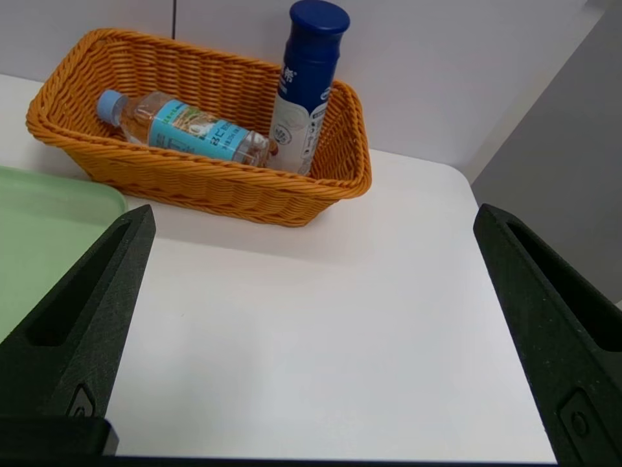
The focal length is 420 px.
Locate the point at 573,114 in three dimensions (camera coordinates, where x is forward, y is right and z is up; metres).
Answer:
(0.675, 0.400, 0.182)

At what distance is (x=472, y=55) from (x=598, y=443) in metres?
0.49

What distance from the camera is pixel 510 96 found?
529mm

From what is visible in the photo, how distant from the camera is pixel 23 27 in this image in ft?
1.40

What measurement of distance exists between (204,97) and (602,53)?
533 millimetres

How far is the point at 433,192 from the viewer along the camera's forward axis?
54.1 cm

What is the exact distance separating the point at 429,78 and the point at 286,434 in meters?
0.41

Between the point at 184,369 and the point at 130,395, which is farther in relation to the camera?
the point at 184,369

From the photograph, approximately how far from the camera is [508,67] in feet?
1.64

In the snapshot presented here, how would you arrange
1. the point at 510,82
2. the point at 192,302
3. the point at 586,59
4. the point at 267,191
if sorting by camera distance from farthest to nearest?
the point at 586,59, the point at 510,82, the point at 267,191, the point at 192,302

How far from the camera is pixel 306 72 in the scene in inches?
13.83

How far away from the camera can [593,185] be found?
0.73 meters

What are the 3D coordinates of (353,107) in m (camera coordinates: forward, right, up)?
(0.451, 0.044, 0.133)

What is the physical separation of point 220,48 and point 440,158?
32.0 cm

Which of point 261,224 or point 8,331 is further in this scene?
point 261,224

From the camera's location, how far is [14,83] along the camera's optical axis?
1.517 feet

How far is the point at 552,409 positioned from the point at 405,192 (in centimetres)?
44.9

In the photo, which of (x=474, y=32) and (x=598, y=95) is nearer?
(x=474, y=32)

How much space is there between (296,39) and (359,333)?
0.25 m

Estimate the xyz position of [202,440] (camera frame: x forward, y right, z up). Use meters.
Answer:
(0.277, -0.074, -0.140)

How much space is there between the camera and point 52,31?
0.43 metres

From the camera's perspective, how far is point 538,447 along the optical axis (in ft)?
1.14

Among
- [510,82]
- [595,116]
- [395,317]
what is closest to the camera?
[395,317]
